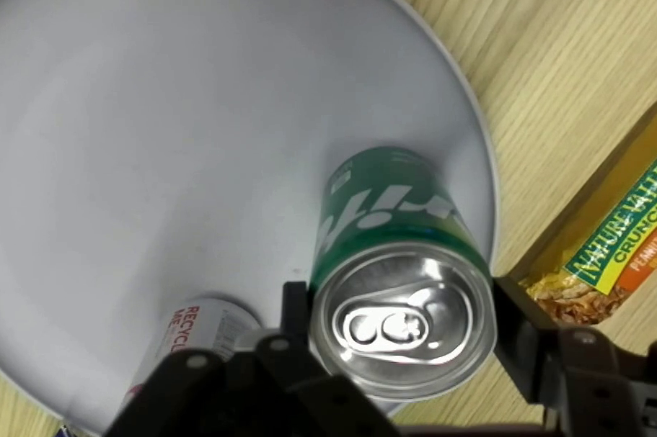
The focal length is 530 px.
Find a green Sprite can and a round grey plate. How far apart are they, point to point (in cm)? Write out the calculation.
Green Sprite can: pixel (402, 315), depth ≈ 14.9 cm
Round grey plate: pixel (142, 124), depth ≈ 23.3 cm
Offset in the image plane ≈ 12.4 cm
Depth offset = 23.3 - 14.9 = 8.4 cm
Straight-line distance = √(offset in the image plane² + depth offset²) = √(12.4² + 8.4²) = 15.0 cm
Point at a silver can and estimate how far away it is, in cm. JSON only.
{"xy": [206, 325], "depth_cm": 24.0}
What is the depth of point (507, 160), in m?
0.243
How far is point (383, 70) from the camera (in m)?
0.221
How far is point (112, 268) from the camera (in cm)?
26.1
